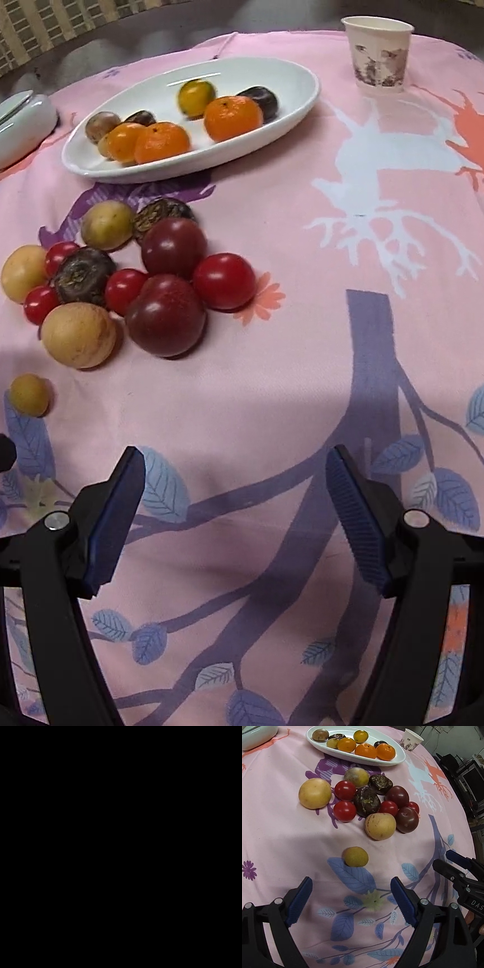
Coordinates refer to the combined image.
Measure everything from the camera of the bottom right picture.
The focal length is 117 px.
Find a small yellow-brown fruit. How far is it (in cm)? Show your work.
Position in the image: (355, 856)
Edge pixels: (355, 846), (355, 867)
Apparent span = 867 − 846 = 21 px
True span ≈ 2.4 cm
Depth = focal length × true span / apparent span = 117 × 2.4 / 21 = 13.4 cm
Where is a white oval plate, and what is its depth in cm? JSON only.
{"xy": [398, 758], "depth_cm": 21.4}
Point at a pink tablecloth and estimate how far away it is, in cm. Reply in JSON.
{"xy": [262, 832], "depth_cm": 12.7}
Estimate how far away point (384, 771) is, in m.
0.21
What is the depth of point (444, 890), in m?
0.18
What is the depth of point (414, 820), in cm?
15.0
